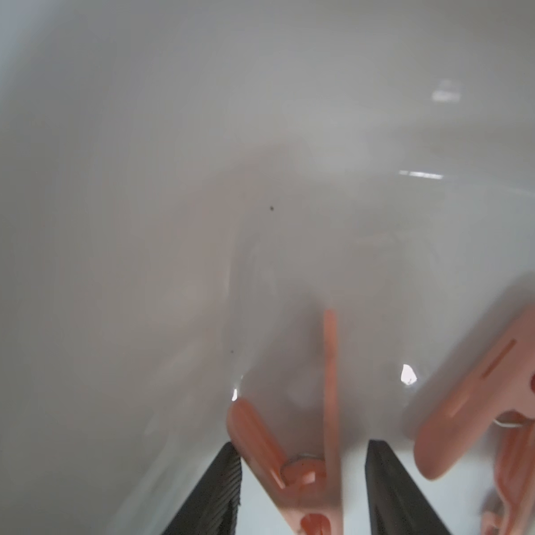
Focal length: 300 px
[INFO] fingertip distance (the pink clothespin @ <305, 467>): 3 mm.
